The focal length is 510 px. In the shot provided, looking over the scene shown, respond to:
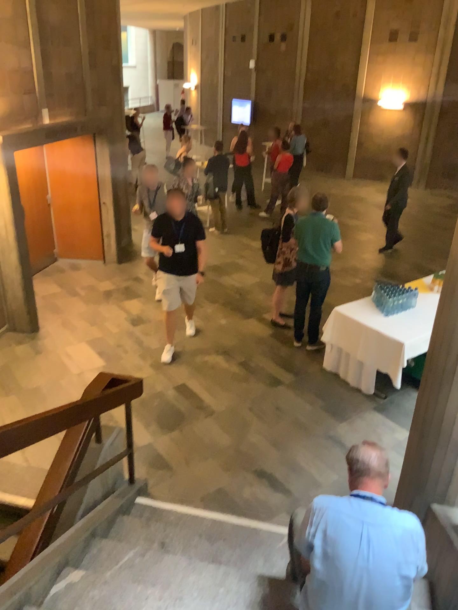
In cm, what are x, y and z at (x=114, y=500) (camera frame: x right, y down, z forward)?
(-75, 134, 337)

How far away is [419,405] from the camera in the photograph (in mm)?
3080

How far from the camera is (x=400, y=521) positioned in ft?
6.90

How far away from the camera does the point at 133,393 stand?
3387 mm

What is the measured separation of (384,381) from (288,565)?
3.03m

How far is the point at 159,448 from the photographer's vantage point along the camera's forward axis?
434 cm

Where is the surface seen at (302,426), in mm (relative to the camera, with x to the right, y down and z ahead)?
(687, 1178, 4668)

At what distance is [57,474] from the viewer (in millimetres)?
2742

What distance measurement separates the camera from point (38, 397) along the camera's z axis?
4.60 m

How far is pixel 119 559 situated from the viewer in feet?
9.29

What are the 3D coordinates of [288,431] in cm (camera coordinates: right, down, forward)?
(55, 120, 459)

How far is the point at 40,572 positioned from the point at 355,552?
1.52 m

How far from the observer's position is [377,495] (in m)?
2.24

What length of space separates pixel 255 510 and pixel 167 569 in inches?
42.1

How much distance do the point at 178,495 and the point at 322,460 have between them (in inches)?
48.7

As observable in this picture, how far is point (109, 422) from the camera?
377 centimetres
